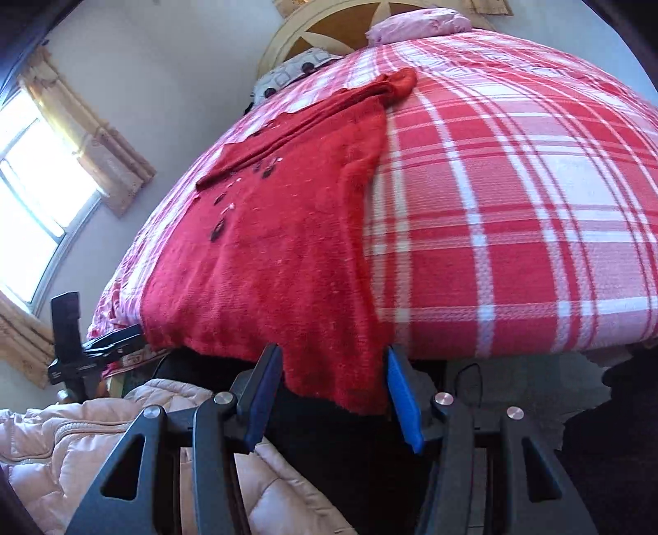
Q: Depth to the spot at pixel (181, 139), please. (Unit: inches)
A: 59.8
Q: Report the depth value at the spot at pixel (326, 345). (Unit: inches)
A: 5.0
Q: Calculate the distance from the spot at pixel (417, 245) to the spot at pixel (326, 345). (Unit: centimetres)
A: 7.2
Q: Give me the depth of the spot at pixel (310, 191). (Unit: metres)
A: 0.195
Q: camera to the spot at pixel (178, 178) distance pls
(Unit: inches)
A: 60.5
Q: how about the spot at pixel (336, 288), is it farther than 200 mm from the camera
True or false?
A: false
